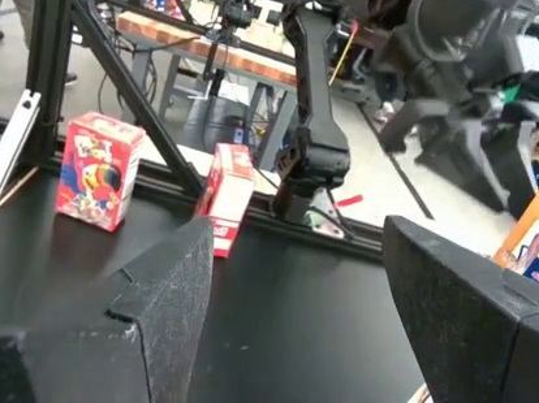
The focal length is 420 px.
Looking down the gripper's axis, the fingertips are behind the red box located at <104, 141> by 0.341 metres.
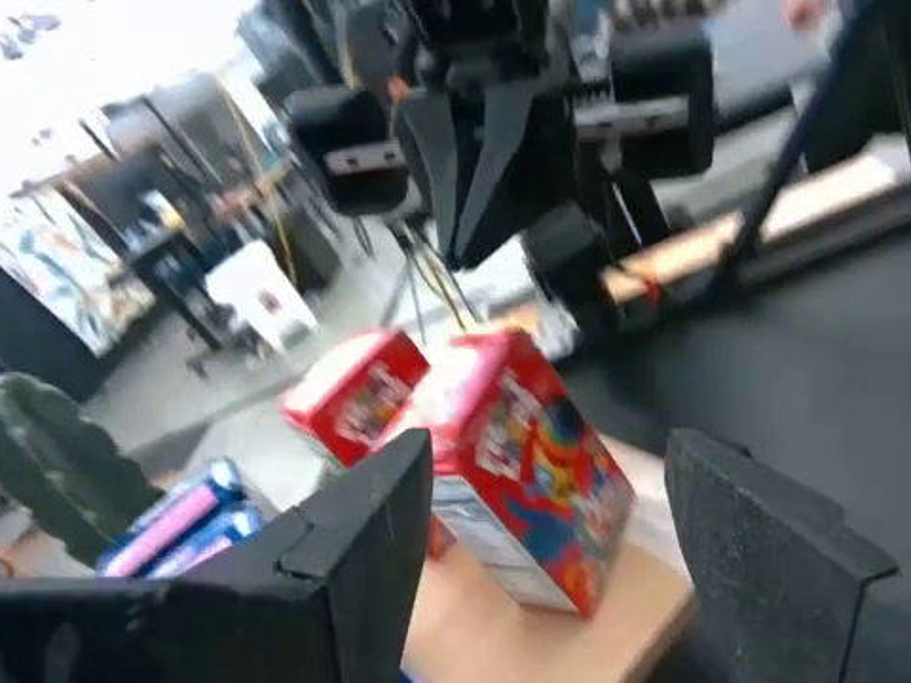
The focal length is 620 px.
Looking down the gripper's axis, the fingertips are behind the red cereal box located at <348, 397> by 0.194 metres.
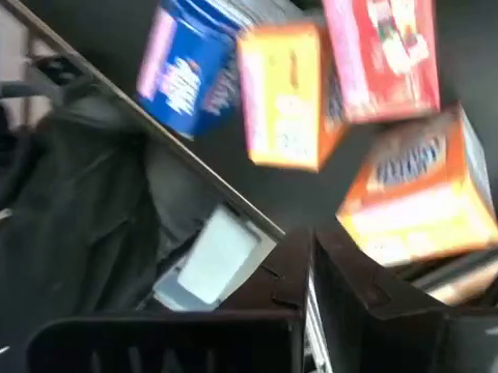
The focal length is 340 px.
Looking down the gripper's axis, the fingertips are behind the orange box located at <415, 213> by 0.063 metres.
